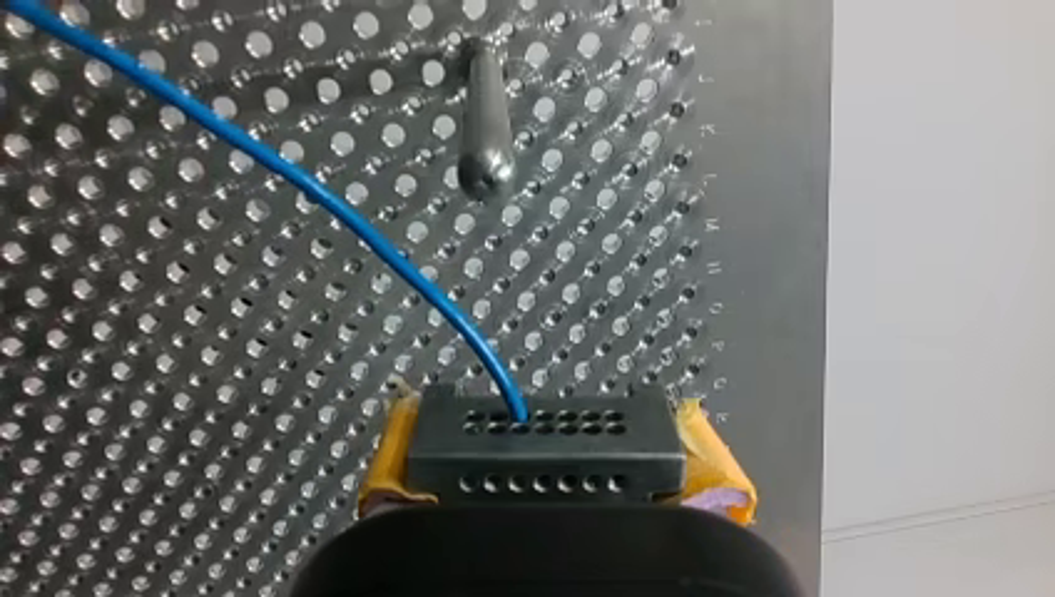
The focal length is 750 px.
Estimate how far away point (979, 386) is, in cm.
116.0
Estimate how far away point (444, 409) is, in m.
0.12
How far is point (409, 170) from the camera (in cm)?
29.9
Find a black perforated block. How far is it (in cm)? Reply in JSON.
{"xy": [548, 441], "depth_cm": 11.2}
